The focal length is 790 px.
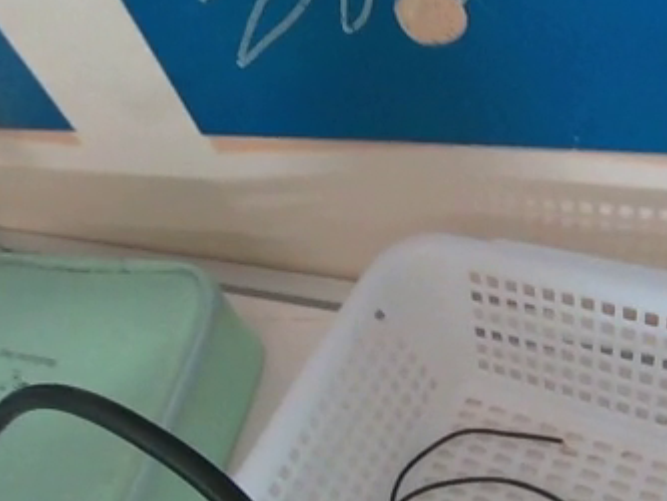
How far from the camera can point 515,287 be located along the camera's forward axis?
43.0 centimetres

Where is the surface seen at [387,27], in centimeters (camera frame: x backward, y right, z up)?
(-40.8, 2.6, 11.1)

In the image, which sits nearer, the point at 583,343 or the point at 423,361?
the point at 583,343

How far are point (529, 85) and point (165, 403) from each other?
26.6cm

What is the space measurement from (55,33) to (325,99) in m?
0.191

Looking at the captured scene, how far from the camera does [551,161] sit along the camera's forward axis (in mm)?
438

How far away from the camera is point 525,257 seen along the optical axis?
0.421 metres

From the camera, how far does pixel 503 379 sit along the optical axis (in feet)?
1.571

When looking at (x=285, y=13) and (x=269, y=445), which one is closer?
(x=269, y=445)

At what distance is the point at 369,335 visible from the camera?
436 millimetres

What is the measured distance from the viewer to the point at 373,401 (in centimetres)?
44.5

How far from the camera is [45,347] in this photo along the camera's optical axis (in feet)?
1.693

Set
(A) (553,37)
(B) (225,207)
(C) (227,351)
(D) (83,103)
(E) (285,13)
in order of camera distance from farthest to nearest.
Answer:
1. (B) (225,207)
2. (D) (83,103)
3. (C) (227,351)
4. (E) (285,13)
5. (A) (553,37)

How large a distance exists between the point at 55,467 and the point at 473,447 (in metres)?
0.250

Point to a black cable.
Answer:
(149, 427)

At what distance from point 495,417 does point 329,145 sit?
0.196m

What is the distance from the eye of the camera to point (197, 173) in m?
0.586

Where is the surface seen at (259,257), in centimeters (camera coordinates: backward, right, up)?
(-64.9, -6.2, -0.6)
